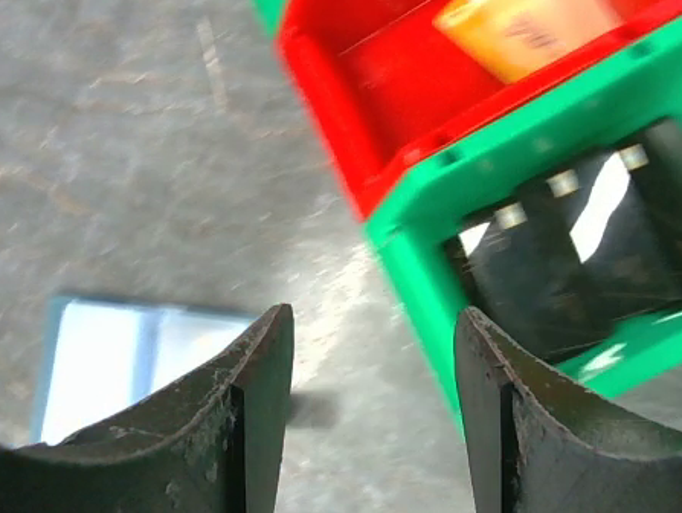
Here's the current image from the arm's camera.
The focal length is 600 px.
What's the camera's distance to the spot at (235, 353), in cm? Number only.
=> 11.3
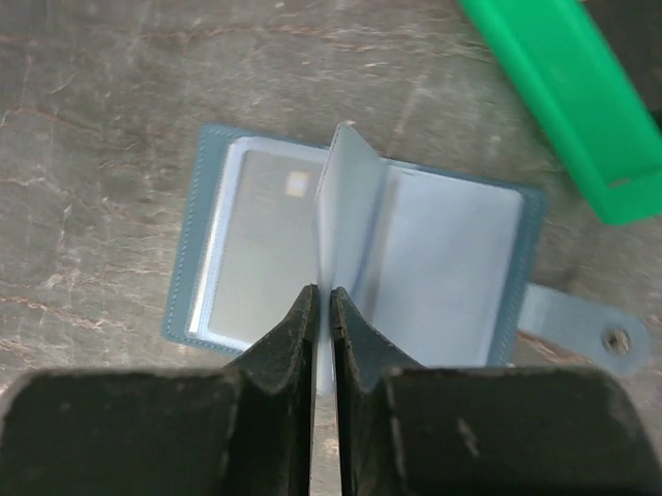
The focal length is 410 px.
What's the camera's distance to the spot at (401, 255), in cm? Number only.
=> 18.3
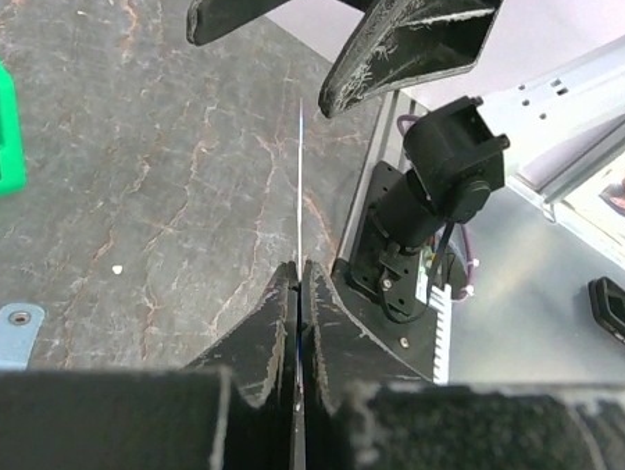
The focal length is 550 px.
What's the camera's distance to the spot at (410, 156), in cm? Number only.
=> 48.8
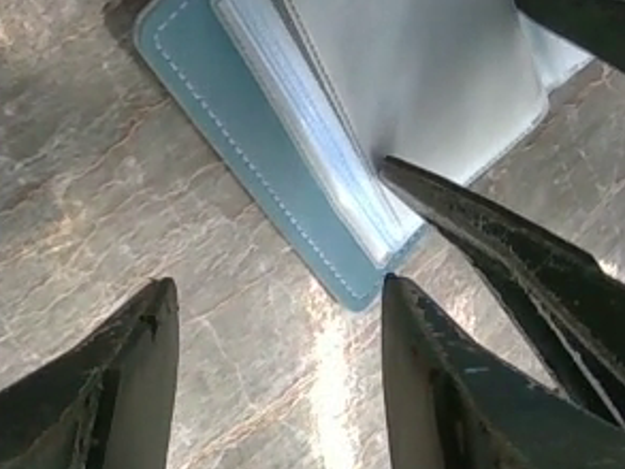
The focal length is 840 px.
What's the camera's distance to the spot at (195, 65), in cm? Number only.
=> 16.2
